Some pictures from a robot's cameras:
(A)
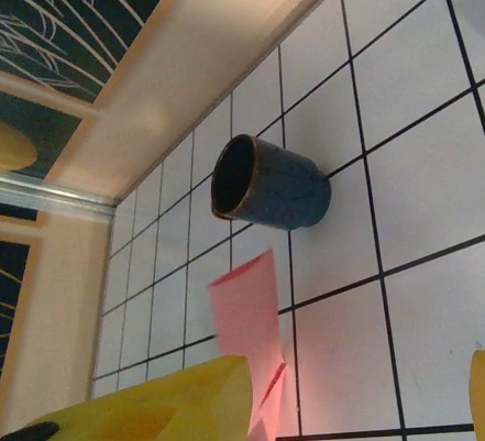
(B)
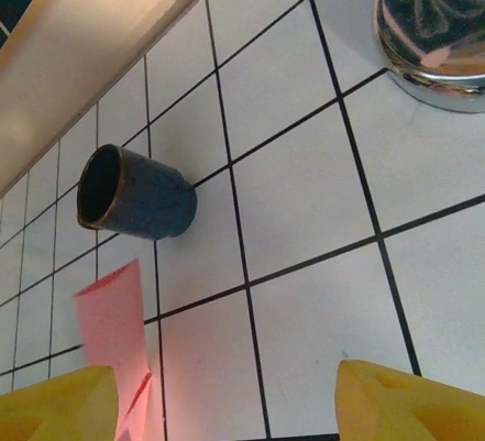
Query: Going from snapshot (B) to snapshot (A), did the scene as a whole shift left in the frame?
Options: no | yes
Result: no
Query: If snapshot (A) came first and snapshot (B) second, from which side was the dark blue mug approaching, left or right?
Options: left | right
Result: right
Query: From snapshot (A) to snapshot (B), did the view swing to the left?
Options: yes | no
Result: no
